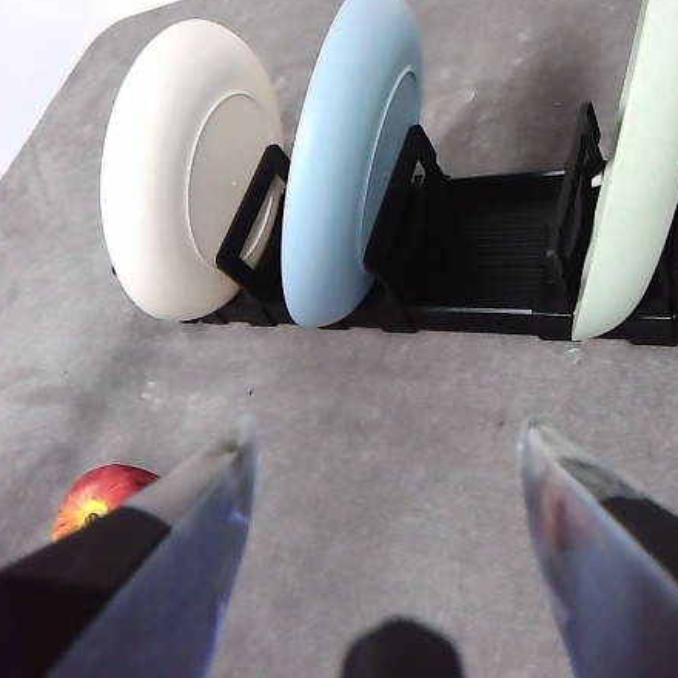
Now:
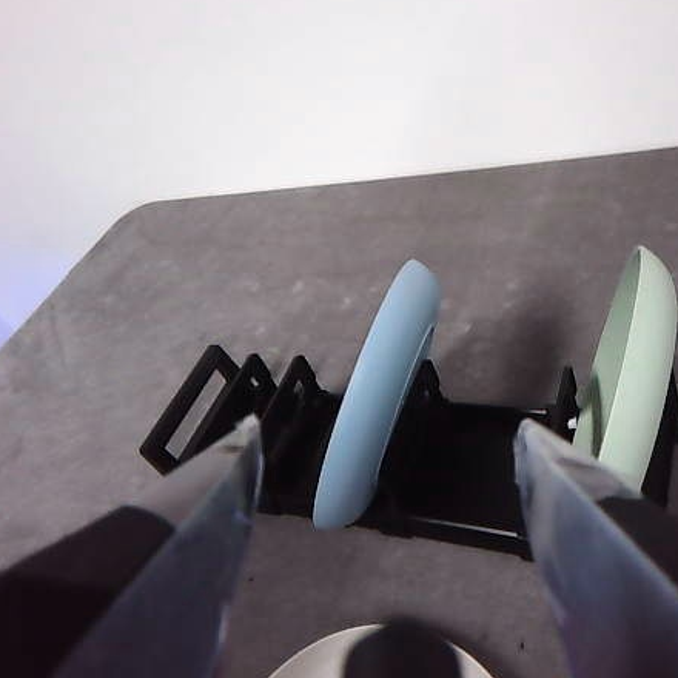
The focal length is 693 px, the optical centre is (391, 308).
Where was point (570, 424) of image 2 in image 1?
[595, 181]
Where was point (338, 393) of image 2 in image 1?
hidden
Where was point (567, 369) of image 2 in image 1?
[586, 106]
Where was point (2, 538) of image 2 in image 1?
[8, 380]
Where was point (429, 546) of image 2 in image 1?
[436, 337]
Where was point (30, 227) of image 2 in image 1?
[6, 70]
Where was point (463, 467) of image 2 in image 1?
[470, 249]
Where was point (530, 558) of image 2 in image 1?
[550, 336]
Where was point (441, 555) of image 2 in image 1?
[450, 345]
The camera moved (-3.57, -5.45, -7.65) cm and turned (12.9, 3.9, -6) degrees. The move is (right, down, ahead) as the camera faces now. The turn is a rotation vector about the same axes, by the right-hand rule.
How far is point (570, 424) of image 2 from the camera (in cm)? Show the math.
Same point in image 1: (595, 181)
Lens distortion: small
With the camera's turn undone = (595, 181) rotated by (-12.9, -3.9, 6) degrees = (546, 358)
Shift in y = 358 - 424 = -66 px
Pixels from centre = 358 - 308 = 50 px
Depth = (focal length * move down - pixels from centre * move ahead) / shift = (693 * (-5.45) - 50 * (-7.65)) / (-66) = (-3776.85 - (-382.5)) / (-66) = -3394.35 / (-66) = 51.4 cm
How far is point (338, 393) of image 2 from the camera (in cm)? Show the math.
Same point in image 1: hidden, so can't triangulate
Depth ~ 64.9 cm
